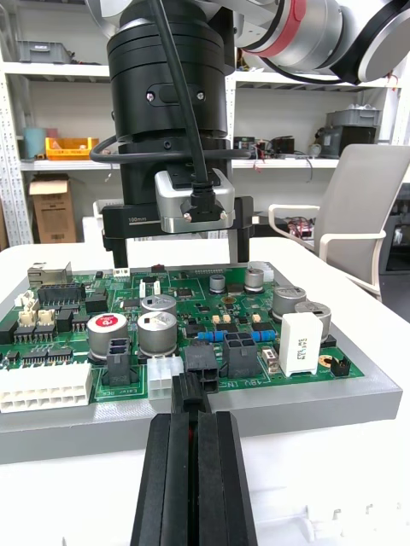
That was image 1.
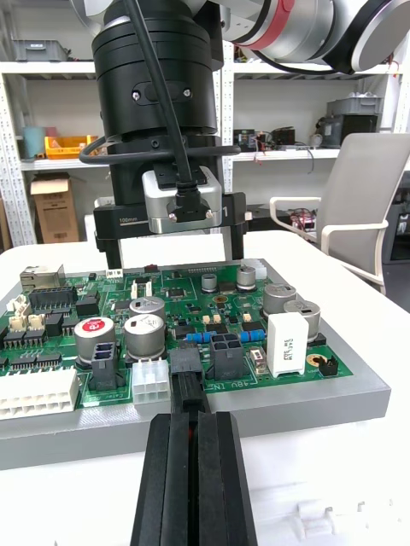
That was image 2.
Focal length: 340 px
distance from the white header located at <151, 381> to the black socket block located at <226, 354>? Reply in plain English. Measured point to point, the white header located at <151, 381> and the black socket block located at <226, 354> are 35 millimetres apart.
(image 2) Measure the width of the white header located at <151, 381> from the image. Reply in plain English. The breadth of the white header located at <151, 381> is about 15 millimetres.
